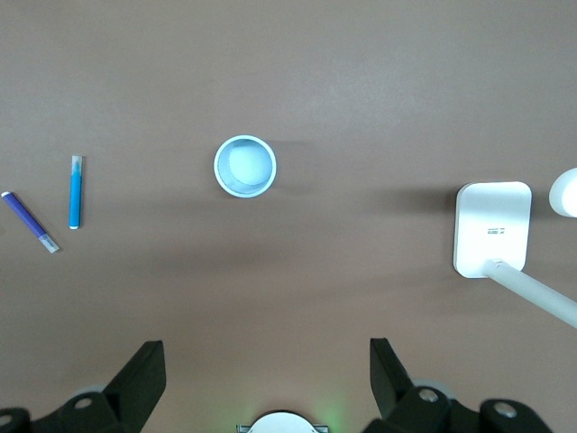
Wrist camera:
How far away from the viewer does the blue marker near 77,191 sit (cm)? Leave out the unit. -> 61.0
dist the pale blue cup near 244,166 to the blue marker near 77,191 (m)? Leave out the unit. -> 0.301
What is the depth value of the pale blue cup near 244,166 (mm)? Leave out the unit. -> 596
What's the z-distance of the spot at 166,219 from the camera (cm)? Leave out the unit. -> 62.5
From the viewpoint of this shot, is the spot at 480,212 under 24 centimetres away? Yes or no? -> No
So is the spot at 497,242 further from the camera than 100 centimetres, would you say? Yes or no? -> No
